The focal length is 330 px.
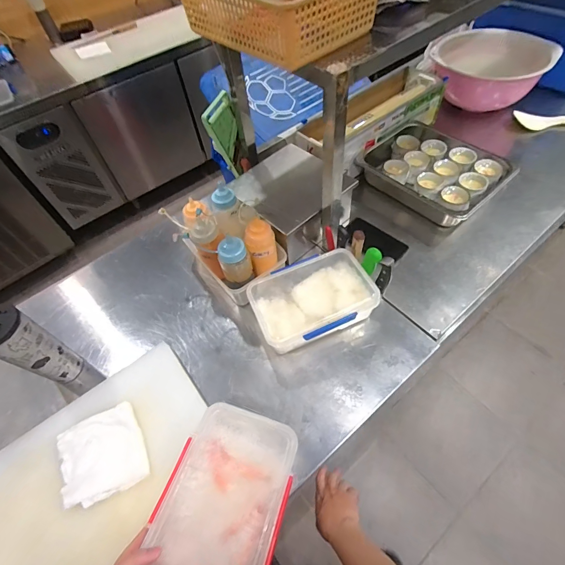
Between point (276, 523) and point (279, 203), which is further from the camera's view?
point (279, 203)

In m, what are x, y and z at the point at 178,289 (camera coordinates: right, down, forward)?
(-0.266, 0.018, 0.858)

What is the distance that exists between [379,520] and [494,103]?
5.021 feet

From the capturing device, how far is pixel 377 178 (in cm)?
101.0

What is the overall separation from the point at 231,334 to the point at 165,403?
0.20 m

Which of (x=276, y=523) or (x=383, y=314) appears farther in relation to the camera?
(x=383, y=314)

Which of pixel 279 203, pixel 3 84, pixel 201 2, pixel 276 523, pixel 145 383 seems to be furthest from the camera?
pixel 3 84

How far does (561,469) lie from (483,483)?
0.33 metres

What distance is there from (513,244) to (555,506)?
1097mm

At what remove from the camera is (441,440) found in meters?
1.33

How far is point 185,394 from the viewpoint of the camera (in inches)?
27.67

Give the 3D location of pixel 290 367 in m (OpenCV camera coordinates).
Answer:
(0.018, 0.180, 0.710)

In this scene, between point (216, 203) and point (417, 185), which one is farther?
point (417, 185)

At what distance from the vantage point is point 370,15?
22.20 inches

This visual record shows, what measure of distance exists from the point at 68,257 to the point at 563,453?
2.71 meters

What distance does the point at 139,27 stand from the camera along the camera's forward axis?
71.02 inches

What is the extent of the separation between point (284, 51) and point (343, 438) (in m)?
0.66

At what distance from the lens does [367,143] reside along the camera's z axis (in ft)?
3.15

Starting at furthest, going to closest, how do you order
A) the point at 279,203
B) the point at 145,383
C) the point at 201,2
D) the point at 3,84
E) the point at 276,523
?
the point at 3,84 > the point at 279,203 > the point at 145,383 > the point at 201,2 > the point at 276,523

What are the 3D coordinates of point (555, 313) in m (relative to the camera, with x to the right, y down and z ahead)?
(1.367, 0.154, 1.677)

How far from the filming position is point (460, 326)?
1.50 m

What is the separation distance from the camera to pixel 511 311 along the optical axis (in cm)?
167.3

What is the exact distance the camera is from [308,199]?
0.84 meters
